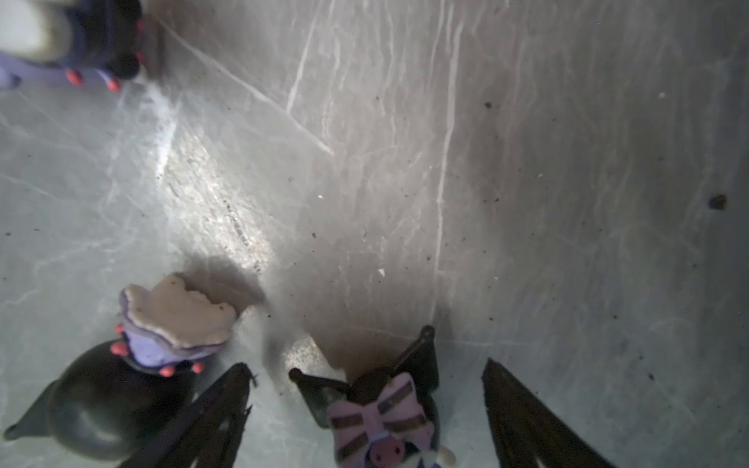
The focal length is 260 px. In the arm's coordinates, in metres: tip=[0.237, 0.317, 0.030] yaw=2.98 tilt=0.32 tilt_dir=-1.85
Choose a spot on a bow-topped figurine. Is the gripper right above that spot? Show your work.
Bow-topped figurine: pixel (381, 418)
Spot straight below the gripper: (363, 376)
Offset right in the image ≈ 0.005 m
Offset up in the image ≈ -0.002 m
Image right, in the arm's axes = (cos(yaw), sin(yaw)) = (cos(2.98), sin(2.98)) = (-0.987, 0.161)
Image up, in the arm's axes = (-sin(yaw), cos(yaw)) = (-0.161, -0.987)
Move = offset right × image right + offset up × image up = 0.005 × (-0.987, 0.161) + (-0.002) × (-0.161, -0.987) = (-0.005, 0.003) m
Goal = tip + move = (0.237, 0.317) + (-0.005, 0.003) = (0.232, 0.320) m
Length of the move = √((-0.005)² + 0.003²) = 0.006 m
Lined up (within 0.02 m)? 0.006 < 0.02, so yes
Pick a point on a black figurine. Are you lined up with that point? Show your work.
Black figurine: pixel (121, 385)
Spot straight below the gripper: (363, 376)
Offset right in the image ≈ -0.072 m
Offset up in the image ≈ 0.008 m, ignoring height (the point only appears below the landing spot because of the viewpoint)
Image right, in the arm's axes = (cos(yaw), sin(yaw)) = (cos(2.98), sin(2.98)) = (-0.987, 0.161)
Image up, in the arm's axes = (-sin(yaw), cos(yaw)) = (-0.161, -0.987)
Move = offset right × image right + offset up × image up = -0.072 × (-0.987, 0.161) + 0.008 × (-0.161, -0.987) = (0.070, -0.019) m
Goal = tip + move = (0.237, 0.317) + (0.070, -0.019) = (0.307, 0.298) m
Length of the move = √(0.070² + (-0.019)²) = 0.073 m
Lined up (within 0.02 m)? 0.073 ≥ 0.02, so no
